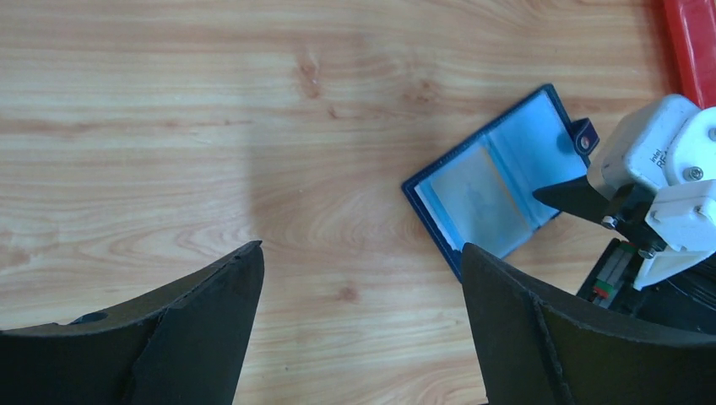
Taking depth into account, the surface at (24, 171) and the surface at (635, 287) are 14.5 in apart.
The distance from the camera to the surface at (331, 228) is 11.2 in.
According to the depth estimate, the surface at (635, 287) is 7.1 in from the camera.
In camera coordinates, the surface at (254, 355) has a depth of 11.0 in.
